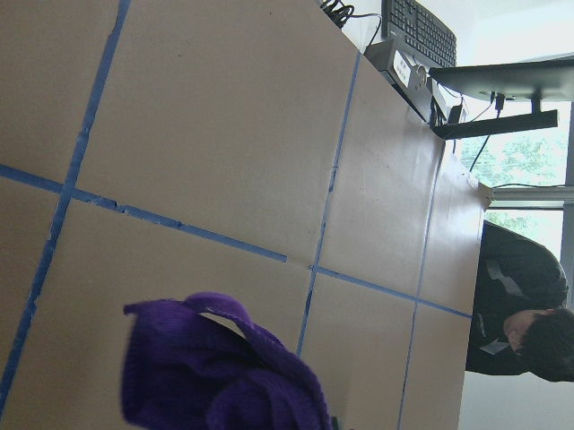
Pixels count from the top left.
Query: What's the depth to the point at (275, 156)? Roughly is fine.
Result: 0.60 metres
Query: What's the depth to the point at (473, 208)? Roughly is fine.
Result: 1.25 metres
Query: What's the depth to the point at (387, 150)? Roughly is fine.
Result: 0.84 metres
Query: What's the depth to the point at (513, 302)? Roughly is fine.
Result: 1.44 metres
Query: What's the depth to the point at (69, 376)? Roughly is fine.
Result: 0.40 metres
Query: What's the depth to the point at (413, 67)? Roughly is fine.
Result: 1.00 metres
